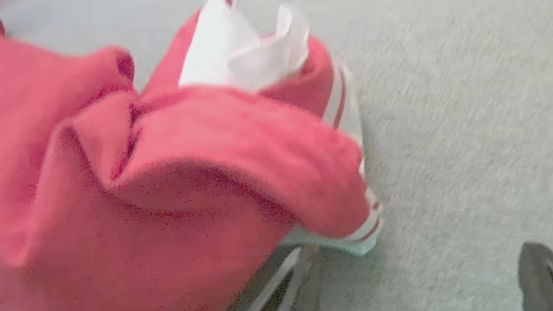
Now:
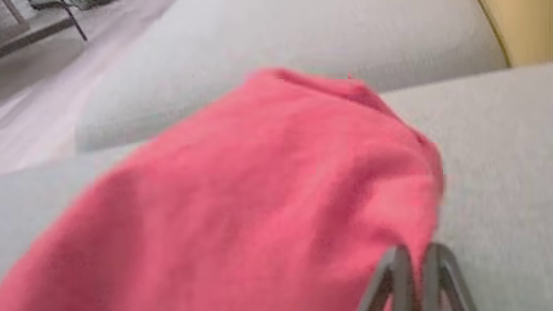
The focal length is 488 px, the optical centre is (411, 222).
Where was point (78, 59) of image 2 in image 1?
out of view
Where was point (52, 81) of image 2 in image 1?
out of view
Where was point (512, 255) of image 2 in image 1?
out of view
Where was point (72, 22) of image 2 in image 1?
out of view
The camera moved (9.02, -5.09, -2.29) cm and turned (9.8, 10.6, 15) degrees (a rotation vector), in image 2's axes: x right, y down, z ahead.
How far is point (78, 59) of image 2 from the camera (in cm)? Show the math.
In image 1: out of view, so can't triangulate
Estimated depth ≈ 203.6 cm
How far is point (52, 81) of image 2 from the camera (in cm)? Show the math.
In image 1: out of view, so can't triangulate
Estimated depth ≈ 189.4 cm
